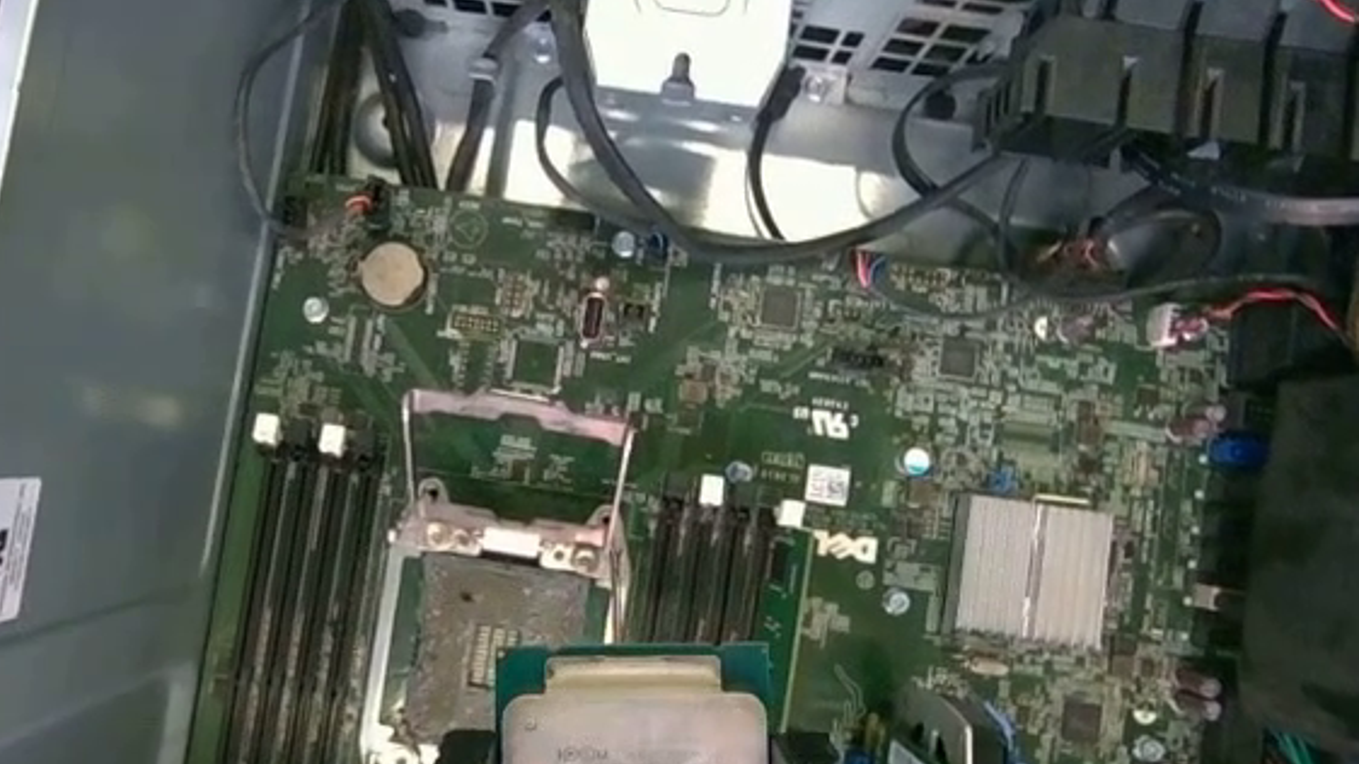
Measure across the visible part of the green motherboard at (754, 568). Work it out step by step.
Physical span ≈ 30.2 cm
Edge pixels: (228, 517), (1193, 611)
Span in the image = √((1193 − 228)² + (611 − 517)²) = 970 px
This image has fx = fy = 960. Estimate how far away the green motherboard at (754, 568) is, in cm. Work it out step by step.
Distance = focal length × physical span ÷ span in the image = 960 × 30.2 ÷ 970 = 29.9 cm
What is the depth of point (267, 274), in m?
0.307
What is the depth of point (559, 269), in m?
0.307
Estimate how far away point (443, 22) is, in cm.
32.8
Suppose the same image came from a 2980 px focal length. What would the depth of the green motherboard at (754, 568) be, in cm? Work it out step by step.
Distance = focal length × physical span ÷ span in the image = 2980 × 30.2 ÷ 970 = 92.8 cm
